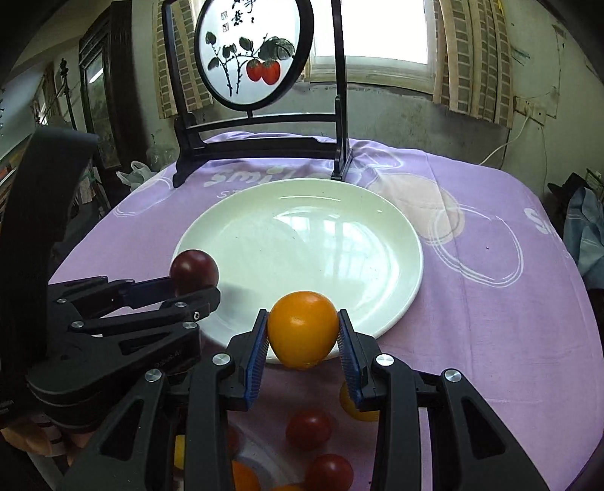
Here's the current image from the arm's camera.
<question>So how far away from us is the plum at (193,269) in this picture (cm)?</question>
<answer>Maybe 15.2 cm.</answer>
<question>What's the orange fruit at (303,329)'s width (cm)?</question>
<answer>About 3.4 cm, judging by the image.</answer>
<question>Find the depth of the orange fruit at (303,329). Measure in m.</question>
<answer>0.100 m or so.</answer>
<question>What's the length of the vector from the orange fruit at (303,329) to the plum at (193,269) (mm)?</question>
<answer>roughly 97 mm</answer>
